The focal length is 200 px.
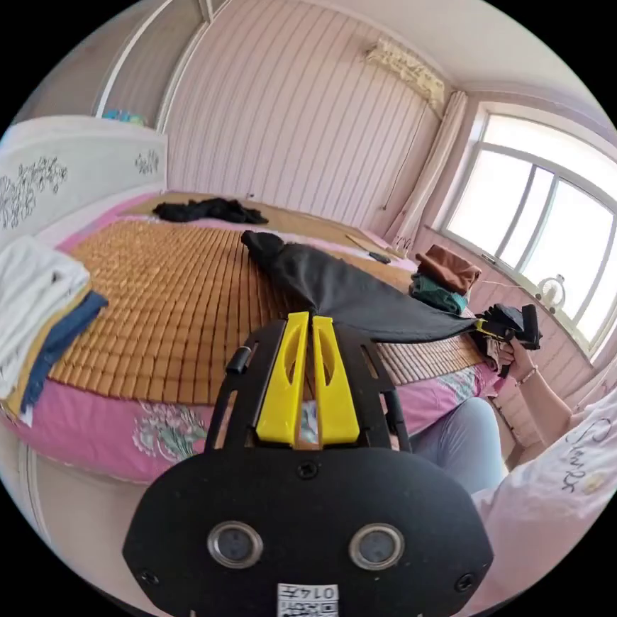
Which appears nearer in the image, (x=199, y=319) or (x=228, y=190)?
(x=199, y=319)

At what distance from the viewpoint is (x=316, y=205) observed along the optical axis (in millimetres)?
2196

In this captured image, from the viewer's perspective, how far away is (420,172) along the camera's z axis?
83.37 inches

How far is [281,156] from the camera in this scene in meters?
1.766

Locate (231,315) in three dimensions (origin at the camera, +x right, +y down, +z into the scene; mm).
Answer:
(-177, 17, 439)

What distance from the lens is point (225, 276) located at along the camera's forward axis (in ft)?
1.889

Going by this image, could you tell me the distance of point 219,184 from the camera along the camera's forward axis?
1776 mm

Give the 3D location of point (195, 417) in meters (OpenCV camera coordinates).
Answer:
(-0.174, 0.164, 0.250)

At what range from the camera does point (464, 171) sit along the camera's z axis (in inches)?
68.81

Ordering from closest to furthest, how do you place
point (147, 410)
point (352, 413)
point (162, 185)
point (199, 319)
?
point (352, 413) → point (147, 410) → point (199, 319) → point (162, 185)

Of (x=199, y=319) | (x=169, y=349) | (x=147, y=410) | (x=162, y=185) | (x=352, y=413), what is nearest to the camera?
(x=352, y=413)

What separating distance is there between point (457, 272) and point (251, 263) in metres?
0.988

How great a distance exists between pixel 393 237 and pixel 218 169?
2.274 m

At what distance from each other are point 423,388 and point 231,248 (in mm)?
831

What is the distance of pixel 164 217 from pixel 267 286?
879mm

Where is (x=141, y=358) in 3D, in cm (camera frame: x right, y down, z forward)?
(-29.2, 8.4, 27.0)

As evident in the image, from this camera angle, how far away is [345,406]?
0.225 feet

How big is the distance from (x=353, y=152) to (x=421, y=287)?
195.9cm

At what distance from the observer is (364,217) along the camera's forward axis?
2.400 meters

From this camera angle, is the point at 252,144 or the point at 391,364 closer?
the point at 391,364

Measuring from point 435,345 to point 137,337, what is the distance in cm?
87.3

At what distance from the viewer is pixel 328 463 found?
0.046 metres

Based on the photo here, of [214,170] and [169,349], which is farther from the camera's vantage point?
[214,170]
